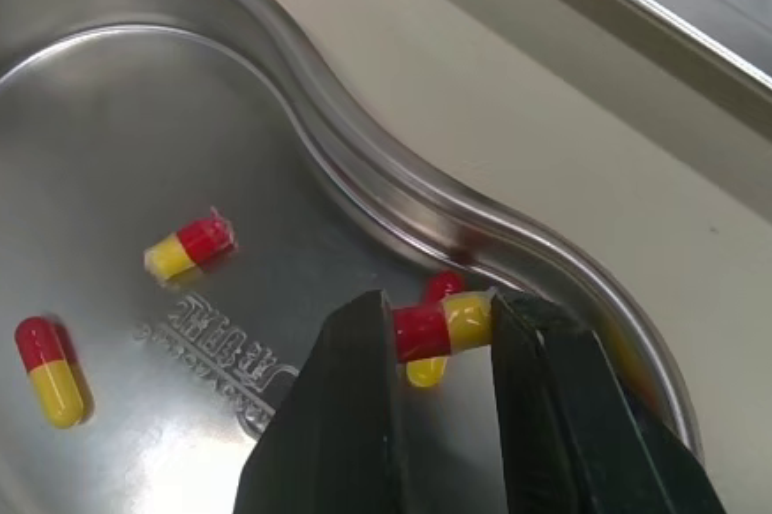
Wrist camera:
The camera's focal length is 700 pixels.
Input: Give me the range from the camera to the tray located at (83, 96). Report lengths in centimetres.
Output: Somewhere near 15.7 cm.
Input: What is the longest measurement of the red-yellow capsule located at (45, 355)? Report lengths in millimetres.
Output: I'd guess 24 mm.
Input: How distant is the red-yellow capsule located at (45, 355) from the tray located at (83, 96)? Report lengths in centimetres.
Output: About 5.9 cm, straight-line.
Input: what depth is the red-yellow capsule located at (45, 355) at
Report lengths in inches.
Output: It's 5.5 in away.
